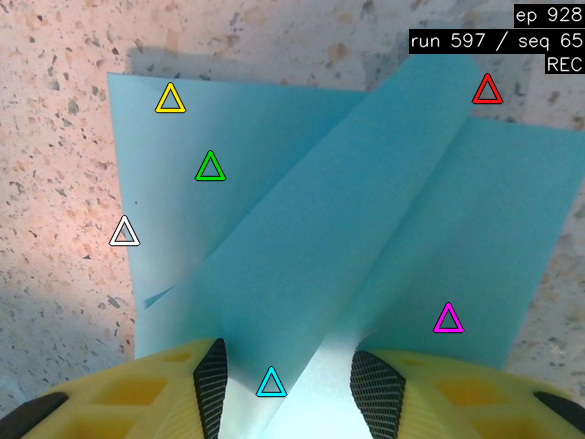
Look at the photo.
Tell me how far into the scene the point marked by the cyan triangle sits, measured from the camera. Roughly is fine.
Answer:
The depth is 10 cm.
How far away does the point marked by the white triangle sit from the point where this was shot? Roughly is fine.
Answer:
I'd estimate 10 cm.
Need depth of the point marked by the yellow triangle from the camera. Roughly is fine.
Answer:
Its depth is about 8 cm.
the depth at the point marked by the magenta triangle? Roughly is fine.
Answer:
About 8 cm.
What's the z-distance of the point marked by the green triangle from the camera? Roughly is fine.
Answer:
Depth: 8 cm.
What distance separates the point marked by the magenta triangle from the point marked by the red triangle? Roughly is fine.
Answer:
Roughly 5 cm in a straight line.
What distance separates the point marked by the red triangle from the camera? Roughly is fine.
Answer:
I'd estimate 6 cm.
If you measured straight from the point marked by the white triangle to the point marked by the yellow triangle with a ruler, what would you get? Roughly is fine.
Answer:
Looks like 4 cm.
